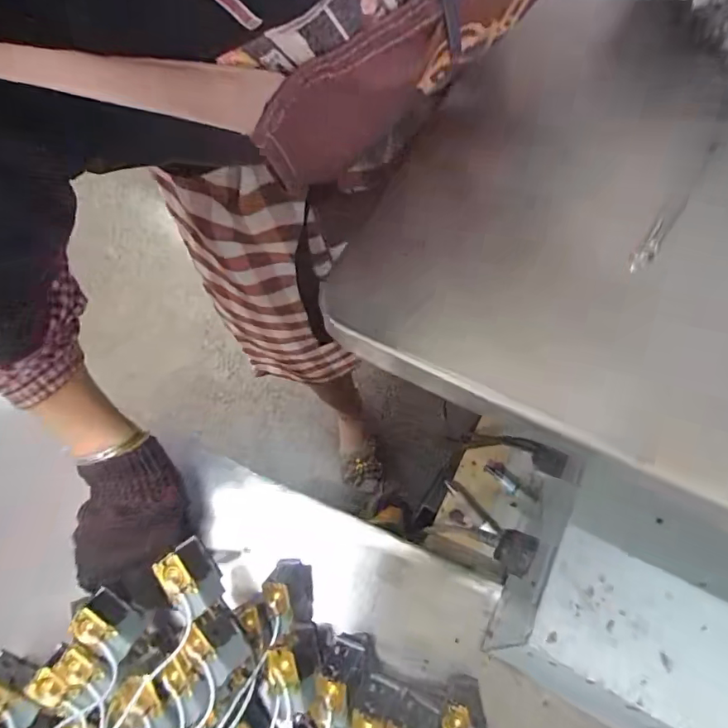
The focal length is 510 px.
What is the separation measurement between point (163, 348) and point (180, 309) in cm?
11.6

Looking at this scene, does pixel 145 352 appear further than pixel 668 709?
Yes

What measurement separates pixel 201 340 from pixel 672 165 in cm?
118.7

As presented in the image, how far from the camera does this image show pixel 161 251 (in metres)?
1.35

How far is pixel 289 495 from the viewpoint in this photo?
1.643ft

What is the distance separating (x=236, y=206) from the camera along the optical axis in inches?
15.20

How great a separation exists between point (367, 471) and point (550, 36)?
0.92m

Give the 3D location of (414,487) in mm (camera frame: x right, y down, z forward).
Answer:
(114, 283, 1159)

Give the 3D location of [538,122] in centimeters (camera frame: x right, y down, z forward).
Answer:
(14.0, -19.3, 40.5)

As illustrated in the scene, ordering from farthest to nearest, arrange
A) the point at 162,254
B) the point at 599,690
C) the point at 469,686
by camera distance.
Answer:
the point at 162,254, the point at 469,686, the point at 599,690

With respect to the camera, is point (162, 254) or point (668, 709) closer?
point (668, 709)

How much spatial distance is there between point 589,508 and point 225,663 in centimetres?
29.4

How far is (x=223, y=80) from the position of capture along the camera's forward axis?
0.623 feet

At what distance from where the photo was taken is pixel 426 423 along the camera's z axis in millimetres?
1231

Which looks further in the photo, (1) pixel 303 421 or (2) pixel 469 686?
(1) pixel 303 421

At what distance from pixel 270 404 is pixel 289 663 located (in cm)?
93.3

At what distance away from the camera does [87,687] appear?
0.38 m

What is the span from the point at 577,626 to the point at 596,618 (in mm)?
15

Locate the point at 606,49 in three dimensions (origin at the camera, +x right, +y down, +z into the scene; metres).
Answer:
(0.180, -0.233, 0.375)

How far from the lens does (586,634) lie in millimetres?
323

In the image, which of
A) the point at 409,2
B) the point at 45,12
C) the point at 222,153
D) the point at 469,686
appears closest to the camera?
the point at 45,12

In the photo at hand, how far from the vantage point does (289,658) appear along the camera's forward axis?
385 millimetres

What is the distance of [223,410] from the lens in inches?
50.87
